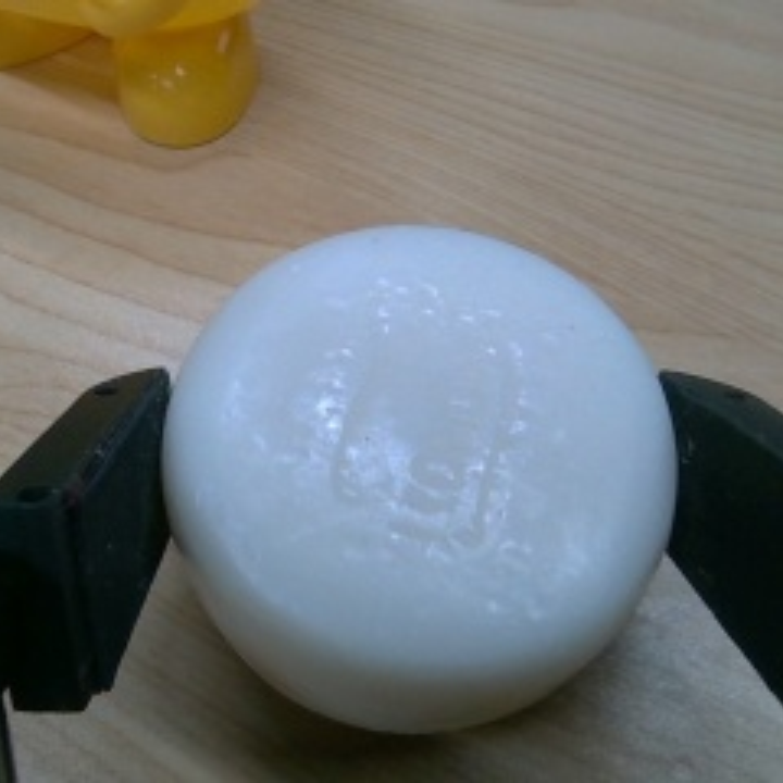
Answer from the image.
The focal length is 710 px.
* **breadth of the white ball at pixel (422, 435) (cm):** 5.6
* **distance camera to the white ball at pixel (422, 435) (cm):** 7.4
